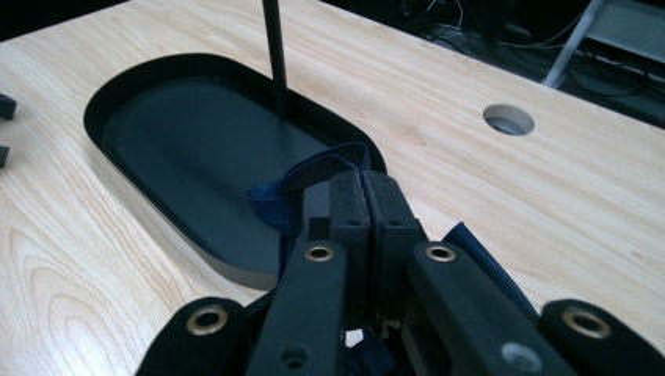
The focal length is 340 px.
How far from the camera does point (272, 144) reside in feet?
1.013

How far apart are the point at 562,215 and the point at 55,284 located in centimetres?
36.9

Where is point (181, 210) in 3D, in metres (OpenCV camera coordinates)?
(-0.116, 0.018, 0.263)

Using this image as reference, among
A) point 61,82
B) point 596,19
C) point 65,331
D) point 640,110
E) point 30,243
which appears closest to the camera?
point 65,331

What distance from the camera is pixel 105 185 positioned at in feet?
0.925

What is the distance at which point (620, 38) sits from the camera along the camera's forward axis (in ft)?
4.007

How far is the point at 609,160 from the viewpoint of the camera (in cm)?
30.4

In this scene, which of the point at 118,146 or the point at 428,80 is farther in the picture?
the point at 428,80

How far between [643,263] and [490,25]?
151.4 cm

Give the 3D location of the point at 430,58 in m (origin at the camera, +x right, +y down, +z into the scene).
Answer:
(0.119, -0.156, 0.411)

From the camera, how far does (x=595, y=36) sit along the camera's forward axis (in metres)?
1.263

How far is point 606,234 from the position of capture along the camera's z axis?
255 millimetres

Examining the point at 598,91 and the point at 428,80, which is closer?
the point at 428,80

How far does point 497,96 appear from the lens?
0.365 meters

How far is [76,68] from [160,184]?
0.785ft

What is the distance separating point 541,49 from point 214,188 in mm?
1859

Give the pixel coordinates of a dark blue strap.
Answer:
(314, 176)

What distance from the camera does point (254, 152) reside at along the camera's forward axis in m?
0.303
